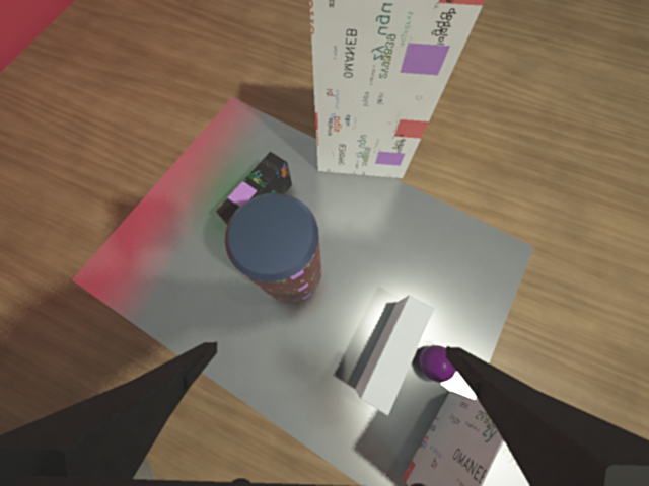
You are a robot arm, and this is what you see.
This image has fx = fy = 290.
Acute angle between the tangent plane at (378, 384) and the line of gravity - 90 degrees
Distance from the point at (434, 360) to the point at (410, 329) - 3.9 cm
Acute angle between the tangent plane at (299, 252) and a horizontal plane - 1 degree
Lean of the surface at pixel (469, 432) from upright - 0 degrees
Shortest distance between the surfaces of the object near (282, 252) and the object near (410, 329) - 8.0 cm
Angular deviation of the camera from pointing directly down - 18 degrees
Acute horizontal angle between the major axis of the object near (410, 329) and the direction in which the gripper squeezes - 62 degrees
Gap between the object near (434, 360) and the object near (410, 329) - 1.3 cm
